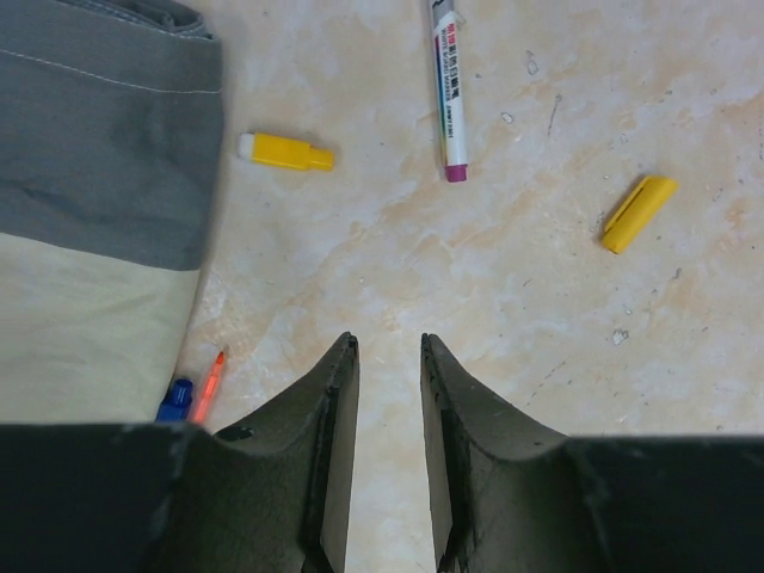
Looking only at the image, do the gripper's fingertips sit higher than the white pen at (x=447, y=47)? No.
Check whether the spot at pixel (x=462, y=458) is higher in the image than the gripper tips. No.
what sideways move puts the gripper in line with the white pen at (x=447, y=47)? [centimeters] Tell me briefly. Close to 2.3 centimetres right.
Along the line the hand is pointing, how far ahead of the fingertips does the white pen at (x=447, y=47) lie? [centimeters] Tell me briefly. Close to 12.3 centimetres.
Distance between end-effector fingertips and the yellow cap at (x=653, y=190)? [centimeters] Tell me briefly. 15.8 centimetres away.
